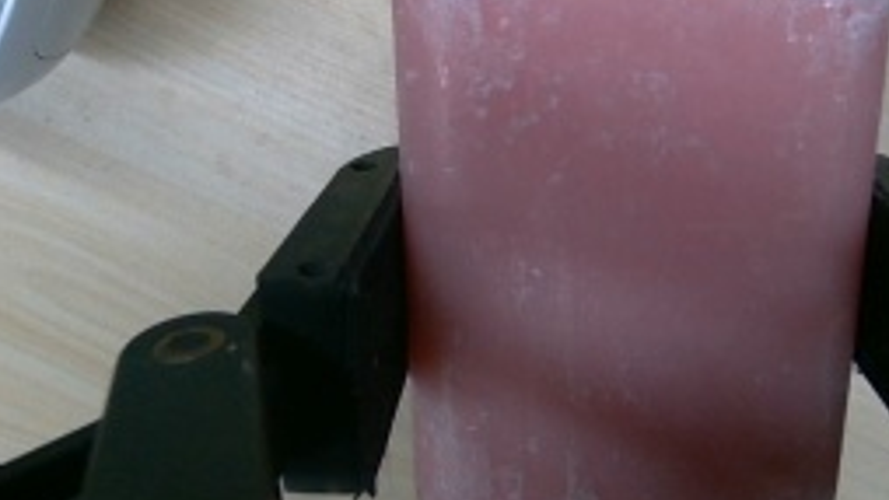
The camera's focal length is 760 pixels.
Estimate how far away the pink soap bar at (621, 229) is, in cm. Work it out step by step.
Physical span: about 4.8 cm
Edge pixels: (407, 229), (862, 229)
Apparent span = 862 - 407 = 455 px
Depth = focal length * physical span / apparent span = 760 * 4.8 / 455 = 8.0 cm
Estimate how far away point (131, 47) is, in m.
0.194
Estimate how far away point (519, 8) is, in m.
0.074
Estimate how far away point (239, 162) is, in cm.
20.0
